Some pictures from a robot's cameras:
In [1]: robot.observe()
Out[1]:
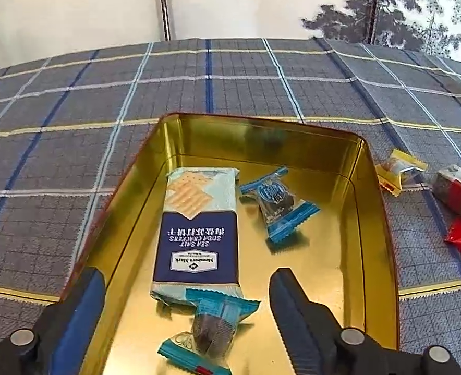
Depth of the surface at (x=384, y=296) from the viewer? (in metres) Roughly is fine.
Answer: 0.17
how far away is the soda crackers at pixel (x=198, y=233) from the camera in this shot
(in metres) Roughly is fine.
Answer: 0.22
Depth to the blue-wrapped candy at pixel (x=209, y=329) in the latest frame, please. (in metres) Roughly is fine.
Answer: 0.16
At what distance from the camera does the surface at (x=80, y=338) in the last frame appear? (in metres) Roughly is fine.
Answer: 0.08
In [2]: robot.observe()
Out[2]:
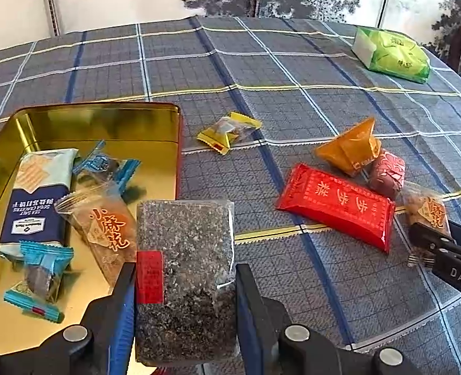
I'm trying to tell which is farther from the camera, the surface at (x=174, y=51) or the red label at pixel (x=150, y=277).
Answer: surface at (x=174, y=51)
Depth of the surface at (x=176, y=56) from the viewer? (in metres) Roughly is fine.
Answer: 0.46
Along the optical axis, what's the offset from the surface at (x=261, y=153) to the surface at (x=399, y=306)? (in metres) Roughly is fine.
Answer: -0.10
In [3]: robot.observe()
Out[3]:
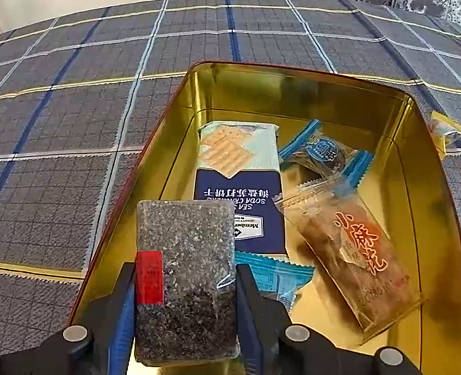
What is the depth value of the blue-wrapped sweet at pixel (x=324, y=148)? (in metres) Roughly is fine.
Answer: 0.21
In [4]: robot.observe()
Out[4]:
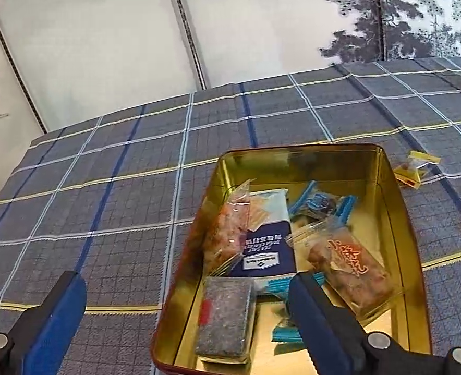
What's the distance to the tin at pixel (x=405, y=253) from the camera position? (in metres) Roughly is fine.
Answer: 0.23
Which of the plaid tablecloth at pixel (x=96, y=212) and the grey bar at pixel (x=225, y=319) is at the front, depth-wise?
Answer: grey bar
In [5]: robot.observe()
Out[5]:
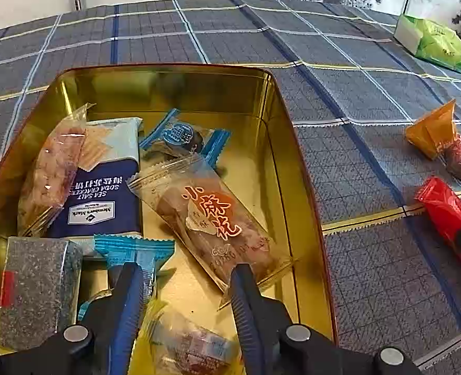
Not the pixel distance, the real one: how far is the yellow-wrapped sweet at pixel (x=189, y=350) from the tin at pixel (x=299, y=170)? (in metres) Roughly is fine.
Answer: 0.11
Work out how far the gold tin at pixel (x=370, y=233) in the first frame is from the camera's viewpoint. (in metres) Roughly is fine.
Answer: 0.21
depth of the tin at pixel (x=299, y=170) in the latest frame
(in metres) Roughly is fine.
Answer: 0.18
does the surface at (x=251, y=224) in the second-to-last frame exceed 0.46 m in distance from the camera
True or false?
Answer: false
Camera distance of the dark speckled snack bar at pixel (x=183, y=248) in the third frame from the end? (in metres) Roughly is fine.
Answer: 0.11
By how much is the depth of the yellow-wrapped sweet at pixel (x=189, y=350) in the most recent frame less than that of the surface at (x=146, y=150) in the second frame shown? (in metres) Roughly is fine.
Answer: 0.19
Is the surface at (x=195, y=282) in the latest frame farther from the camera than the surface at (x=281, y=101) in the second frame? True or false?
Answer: false
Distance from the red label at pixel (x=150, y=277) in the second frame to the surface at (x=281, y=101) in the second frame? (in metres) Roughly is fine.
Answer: 0.34
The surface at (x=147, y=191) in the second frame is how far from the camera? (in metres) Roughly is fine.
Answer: 0.28
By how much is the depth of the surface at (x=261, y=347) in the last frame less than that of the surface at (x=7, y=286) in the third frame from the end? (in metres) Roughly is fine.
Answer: 0.09
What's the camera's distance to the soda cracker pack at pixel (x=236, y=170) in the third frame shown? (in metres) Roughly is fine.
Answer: 0.21
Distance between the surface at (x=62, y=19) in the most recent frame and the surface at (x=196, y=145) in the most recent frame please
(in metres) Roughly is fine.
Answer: 0.42
